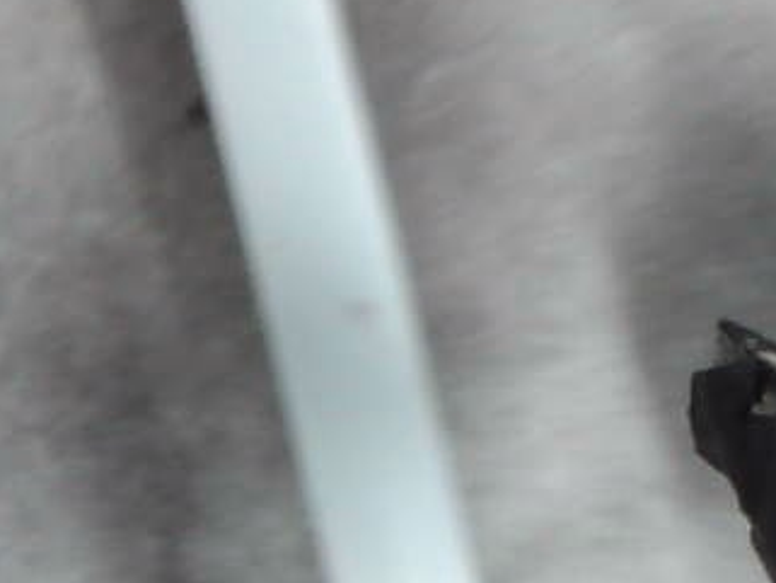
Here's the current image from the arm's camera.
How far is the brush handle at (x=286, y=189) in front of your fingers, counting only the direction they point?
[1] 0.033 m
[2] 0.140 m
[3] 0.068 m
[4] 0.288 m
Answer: 1
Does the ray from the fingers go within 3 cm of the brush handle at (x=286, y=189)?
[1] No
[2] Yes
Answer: 2
